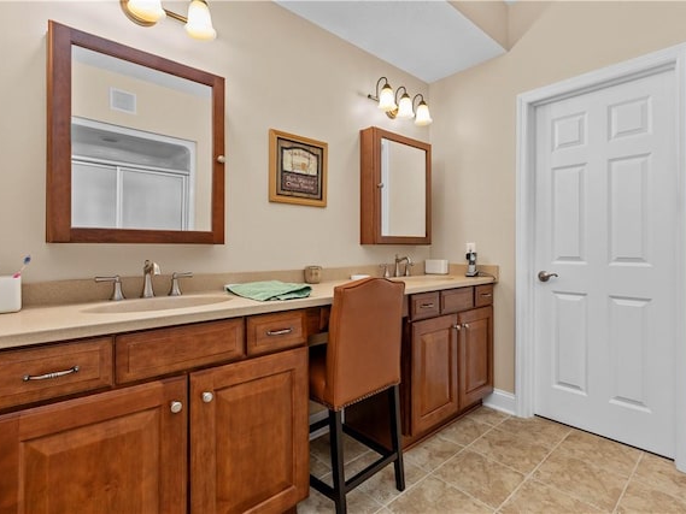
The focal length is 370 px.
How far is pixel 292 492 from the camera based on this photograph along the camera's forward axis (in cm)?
144

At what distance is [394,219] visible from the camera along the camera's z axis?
2586mm

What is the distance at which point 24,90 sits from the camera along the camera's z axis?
1.36 m

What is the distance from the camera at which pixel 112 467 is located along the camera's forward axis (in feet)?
3.48

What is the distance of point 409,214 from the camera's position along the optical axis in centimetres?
267

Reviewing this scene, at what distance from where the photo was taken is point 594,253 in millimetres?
2194

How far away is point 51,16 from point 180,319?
4.22 ft

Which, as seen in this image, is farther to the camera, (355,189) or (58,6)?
(355,189)

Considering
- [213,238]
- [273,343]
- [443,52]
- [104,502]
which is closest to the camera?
[104,502]

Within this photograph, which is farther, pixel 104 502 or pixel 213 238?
pixel 213 238

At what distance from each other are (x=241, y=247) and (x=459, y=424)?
175 cm

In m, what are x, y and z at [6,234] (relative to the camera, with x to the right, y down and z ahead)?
(-1.20, -0.08, 1.33)

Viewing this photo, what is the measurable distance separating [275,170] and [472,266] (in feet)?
5.00

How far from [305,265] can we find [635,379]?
1996 millimetres

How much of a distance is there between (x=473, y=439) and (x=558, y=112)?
2119 mm

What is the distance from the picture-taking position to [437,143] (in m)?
2.94

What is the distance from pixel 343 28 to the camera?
89.9 inches

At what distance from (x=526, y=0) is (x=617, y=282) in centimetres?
192

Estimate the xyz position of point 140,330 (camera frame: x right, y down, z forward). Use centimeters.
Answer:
(-60, 22, 110)

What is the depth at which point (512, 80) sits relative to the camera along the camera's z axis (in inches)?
98.6

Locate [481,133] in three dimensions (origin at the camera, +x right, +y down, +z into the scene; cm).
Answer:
(101, -91, 267)

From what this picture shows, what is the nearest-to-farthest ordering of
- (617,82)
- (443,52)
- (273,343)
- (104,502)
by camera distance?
(104,502), (273,343), (617,82), (443,52)

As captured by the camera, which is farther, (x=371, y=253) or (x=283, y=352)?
(x=371, y=253)
